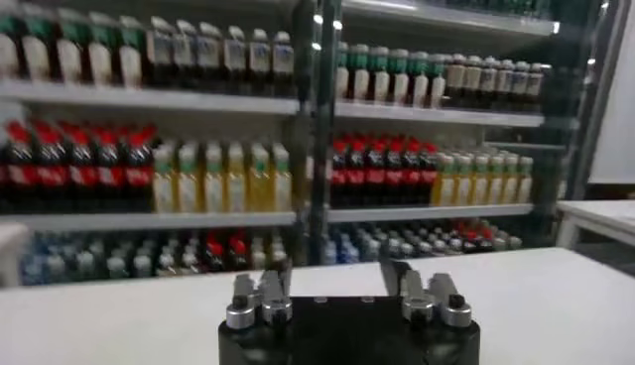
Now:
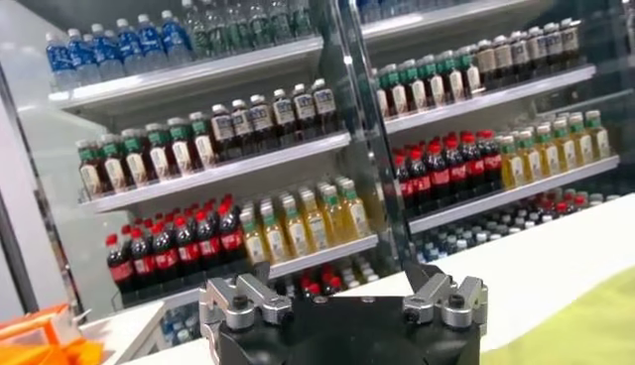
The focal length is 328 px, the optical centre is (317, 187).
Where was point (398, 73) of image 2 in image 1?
[367, 57]
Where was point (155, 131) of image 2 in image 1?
[70, 20]
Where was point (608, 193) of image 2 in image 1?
[513, 234]
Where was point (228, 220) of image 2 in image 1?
[140, 153]
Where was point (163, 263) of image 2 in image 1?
[48, 179]
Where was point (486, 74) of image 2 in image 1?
[451, 90]
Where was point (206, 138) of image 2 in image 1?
[136, 53]
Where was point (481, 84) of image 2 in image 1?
[443, 98]
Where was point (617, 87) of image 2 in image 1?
[556, 141]
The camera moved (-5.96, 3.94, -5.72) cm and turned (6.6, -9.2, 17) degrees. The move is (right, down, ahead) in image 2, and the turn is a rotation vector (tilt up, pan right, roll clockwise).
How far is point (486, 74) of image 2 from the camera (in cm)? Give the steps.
In image 1: (451, 90)
Lens distortion: small
With the camera's turn undone = (451, 90) rotated by (-6.6, 9.2, -17) degrees = (479, 80)
Disparity in x = 479 - 486 = -7 px, too small to triangulate
Depth: about 119.4 cm
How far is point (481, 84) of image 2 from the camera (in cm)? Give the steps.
In image 1: (443, 98)
Lens distortion: small
With the camera's turn undone = (443, 98) rotated by (-6.6, 9.2, -17) degrees = (474, 90)
Disparity in x = 474 - 481 = -7 px, too small to triangulate
Depth: about 119.9 cm
